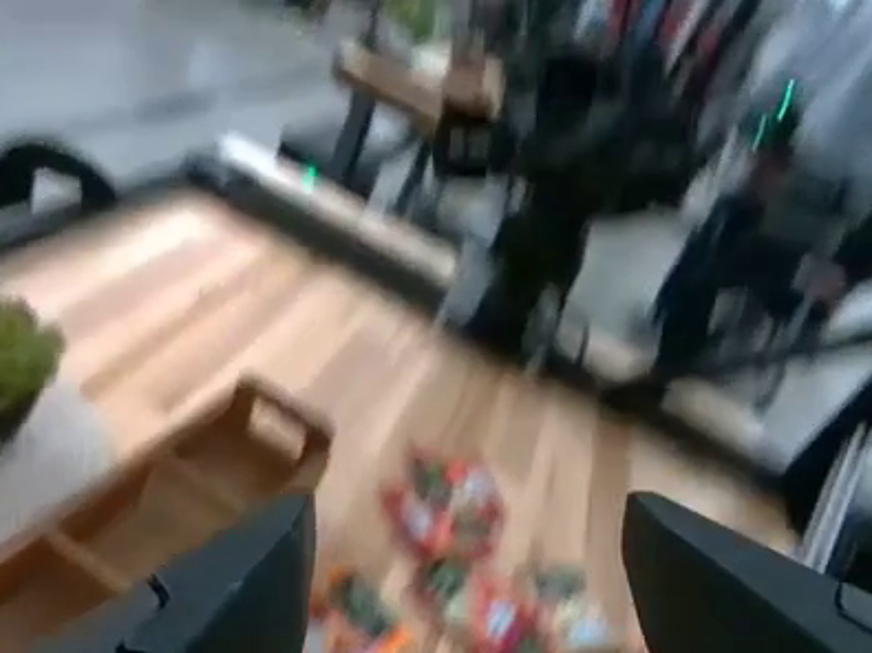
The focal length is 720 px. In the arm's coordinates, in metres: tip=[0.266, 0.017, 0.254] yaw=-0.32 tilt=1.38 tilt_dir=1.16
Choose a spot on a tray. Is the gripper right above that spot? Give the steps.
Tray: at (241, 455)
Going straight down, the gripper lands: below the picture
Error right in the picture ≈ -0.036 m
Error up in the picture ≈ 0.285 m
Picture right, in the arm's axes = (cos(yaw), sin(yaw)) = (cos(-0.32), sin(-0.32)) = (0.949, -0.315)
Picture up, in the arm's axes = (-sin(yaw), cos(yaw)) = (0.315, 0.949)
Move = error right * picture right + error up * picture up = -0.036 * (0.949, -0.315) + 0.285 * (0.315, 0.949) = (0.056, 0.282) m
Target = tip + move = (0.266, 0.017) + (0.056, 0.282) = (0.322, 0.299) m
Length of the move = sqrt(0.056^2 + 0.282^2) = 0.288 m
Lined up (within 0.02 m)? 0.288 >= 0.02, so no
